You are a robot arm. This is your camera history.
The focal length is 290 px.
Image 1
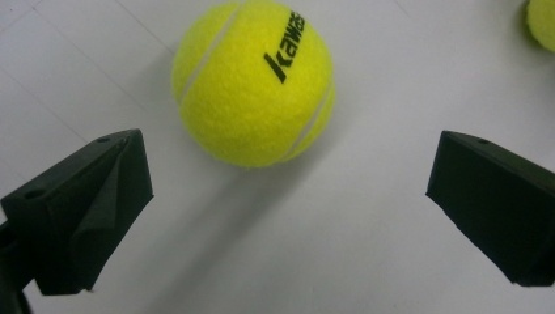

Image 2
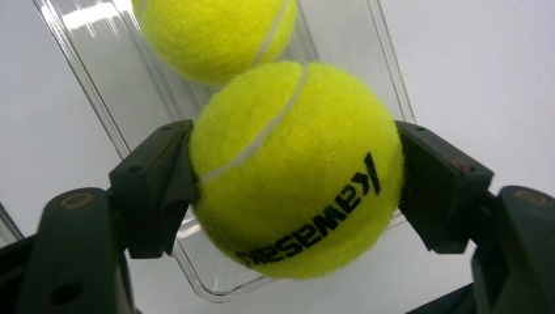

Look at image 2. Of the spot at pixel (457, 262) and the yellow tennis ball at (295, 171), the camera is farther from the spot at pixel (457, 262).
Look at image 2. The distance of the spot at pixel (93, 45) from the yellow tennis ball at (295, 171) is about 15 cm.
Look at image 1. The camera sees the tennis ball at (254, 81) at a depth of 9 cm.
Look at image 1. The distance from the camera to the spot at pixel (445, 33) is 18 cm.
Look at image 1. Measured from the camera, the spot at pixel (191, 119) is 10 cm away.
